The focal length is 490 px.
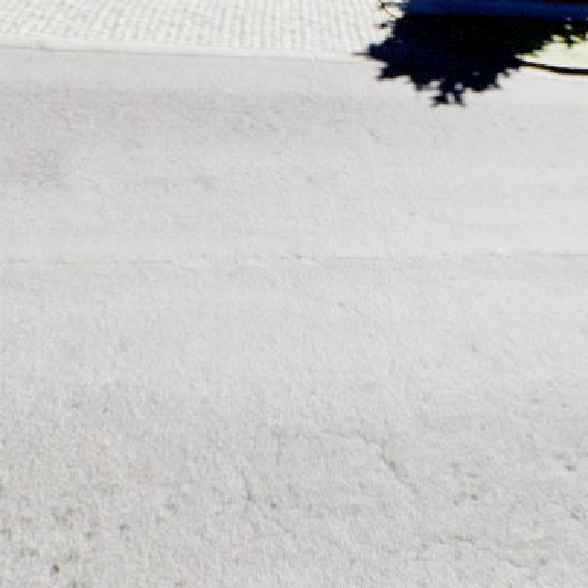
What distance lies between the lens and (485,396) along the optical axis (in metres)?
4.25

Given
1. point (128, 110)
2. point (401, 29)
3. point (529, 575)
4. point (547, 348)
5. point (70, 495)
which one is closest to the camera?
point (529, 575)

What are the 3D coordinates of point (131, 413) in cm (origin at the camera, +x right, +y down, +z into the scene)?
(-125, 90, 423)

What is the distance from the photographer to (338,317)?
15.6 feet

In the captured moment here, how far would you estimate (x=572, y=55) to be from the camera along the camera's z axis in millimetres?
8047

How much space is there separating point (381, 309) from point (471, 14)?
781 cm

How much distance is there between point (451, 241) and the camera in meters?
5.33

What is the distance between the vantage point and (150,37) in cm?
803

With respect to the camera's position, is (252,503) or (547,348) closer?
(252,503)

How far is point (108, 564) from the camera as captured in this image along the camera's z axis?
3.65 metres

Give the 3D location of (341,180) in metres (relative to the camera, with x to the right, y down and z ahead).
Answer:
(0.61, -1.44, 5.93)

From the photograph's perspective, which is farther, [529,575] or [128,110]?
[128,110]

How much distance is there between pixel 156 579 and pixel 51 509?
0.90 metres

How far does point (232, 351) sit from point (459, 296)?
2.29 metres

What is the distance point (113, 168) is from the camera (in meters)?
6.01

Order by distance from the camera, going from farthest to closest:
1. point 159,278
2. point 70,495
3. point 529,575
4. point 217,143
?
1. point 217,143
2. point 159,278
3. point 70,495
4. point 529,575

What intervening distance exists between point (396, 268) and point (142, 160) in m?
3.41

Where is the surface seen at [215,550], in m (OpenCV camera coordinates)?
(-0.49, 1.68, 3.67)

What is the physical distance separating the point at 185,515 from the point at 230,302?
1.80 meters

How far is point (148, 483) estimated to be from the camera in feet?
12.9

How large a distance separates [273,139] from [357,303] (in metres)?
2.83

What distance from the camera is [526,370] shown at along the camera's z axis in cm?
439
